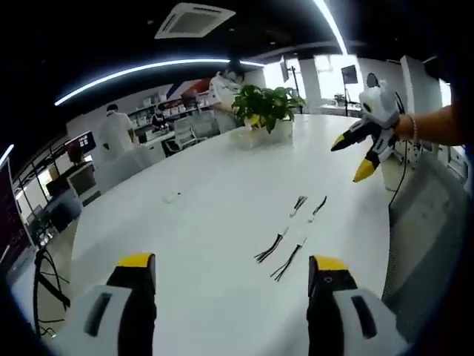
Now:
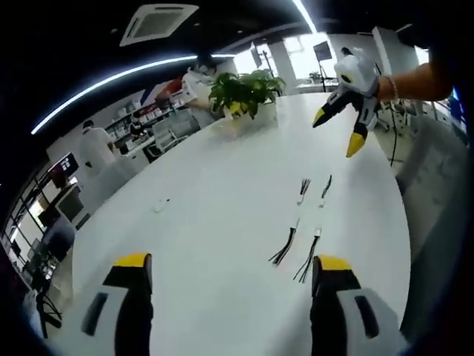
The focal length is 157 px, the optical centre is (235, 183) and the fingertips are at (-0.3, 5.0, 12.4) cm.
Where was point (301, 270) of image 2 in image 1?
[278, 271]
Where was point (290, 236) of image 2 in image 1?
[276, 241]
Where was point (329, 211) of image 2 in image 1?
[316, 227]
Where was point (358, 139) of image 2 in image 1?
[368, 165]
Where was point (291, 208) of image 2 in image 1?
[283, 218]
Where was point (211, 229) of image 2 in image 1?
[212, 224]
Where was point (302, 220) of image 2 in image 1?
[290, 229]
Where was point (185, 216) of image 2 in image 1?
[192, 210]
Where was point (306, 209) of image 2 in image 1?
[296, 222]
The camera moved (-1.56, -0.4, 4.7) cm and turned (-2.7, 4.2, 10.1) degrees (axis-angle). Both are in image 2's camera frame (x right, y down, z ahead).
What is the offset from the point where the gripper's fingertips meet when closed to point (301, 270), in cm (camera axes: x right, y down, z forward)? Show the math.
In image 1: (278, 271)
Lens distortion: too large to triangulate
Depth by eye ≈ 17.8 cm
Right of the camera ≈ 9.0 cm
Down from the camera ≈ 11.9 cm
Offset = (right, down, depth) - fingertips = (9.0, 11.9, 17.8) - (-0.3, 5.0, 12.4) = (9.3, 6.9, 5.4) cm
Between the fingers? no
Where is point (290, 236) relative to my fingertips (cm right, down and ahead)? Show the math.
In image 1: (276, 241)
Lens distortion: too large to triangulate
Depth by eye ≈ 22.8 cm
Right of the camera ≈ 8.8 cm
Down from the camera ≈ 8.4 cm
Offset = (right, down, depth) - fingertips = (8.8, 8.4, 22.8) - (-0.3, 5.0, 12.4) = (9.1, 3.4, 10.4) cm
Between the fingers? no
